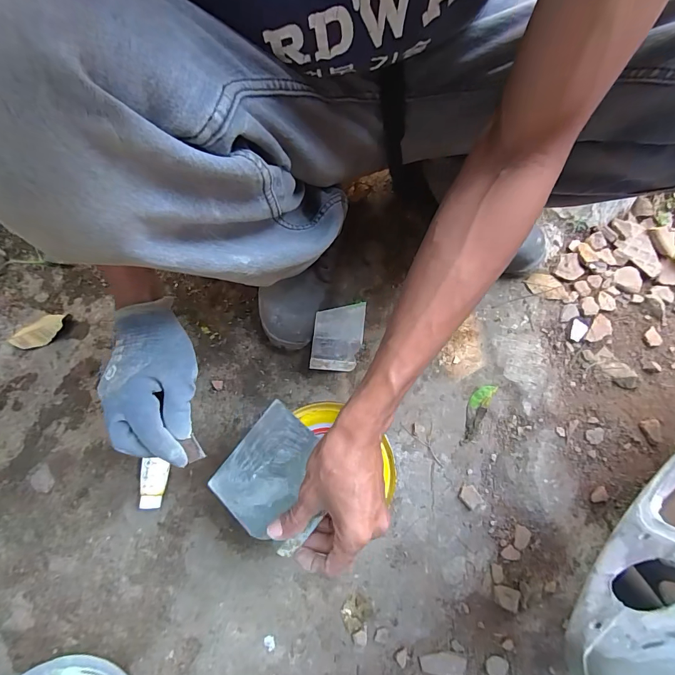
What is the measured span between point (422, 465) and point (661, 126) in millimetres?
469

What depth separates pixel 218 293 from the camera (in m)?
0.61

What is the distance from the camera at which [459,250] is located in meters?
0.31

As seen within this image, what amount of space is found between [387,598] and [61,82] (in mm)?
624

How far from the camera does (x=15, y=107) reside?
5.60 inches

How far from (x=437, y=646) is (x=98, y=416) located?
58.8cm

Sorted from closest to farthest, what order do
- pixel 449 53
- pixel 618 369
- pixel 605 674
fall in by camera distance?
pixel 605 674, pixel 449 53, pixel 618 369

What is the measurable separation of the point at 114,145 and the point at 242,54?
0.398 feet

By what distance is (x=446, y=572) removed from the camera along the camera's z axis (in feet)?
1.75

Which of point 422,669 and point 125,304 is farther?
point 422,669

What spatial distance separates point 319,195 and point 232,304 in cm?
24.4

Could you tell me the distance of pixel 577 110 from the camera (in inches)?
9.88

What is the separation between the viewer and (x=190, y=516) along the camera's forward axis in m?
0.53

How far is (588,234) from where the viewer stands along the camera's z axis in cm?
64.4

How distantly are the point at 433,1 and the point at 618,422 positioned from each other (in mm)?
612

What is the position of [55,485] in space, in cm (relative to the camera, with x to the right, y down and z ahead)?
(-40.6, 21.3, 53.8)

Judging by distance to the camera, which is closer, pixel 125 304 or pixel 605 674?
pixel 605 674

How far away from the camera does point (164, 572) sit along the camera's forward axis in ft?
1.68

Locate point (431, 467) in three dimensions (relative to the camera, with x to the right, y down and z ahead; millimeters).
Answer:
(143, 197, 567)

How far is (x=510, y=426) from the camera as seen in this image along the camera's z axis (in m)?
0.59

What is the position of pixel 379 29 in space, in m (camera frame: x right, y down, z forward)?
(0.029, -0.216, 0.263)

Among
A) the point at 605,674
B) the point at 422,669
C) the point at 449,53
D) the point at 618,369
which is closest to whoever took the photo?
the point at 605,674

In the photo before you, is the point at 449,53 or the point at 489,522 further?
the point at 489,522
